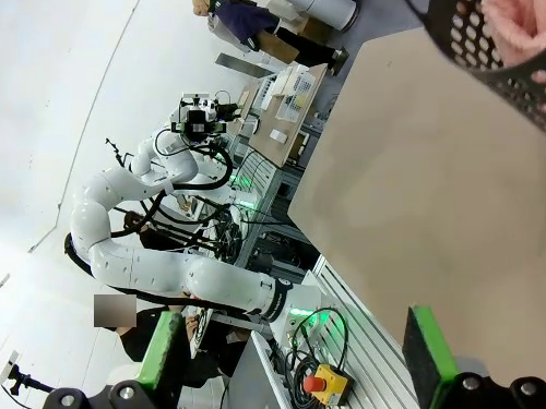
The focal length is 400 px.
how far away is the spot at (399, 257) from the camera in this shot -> 0.65m
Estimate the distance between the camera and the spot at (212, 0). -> 3.06m
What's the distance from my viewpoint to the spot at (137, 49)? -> 3.28m
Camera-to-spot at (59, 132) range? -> 3.34m
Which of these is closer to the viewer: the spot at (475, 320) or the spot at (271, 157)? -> the spot at (475, 320)
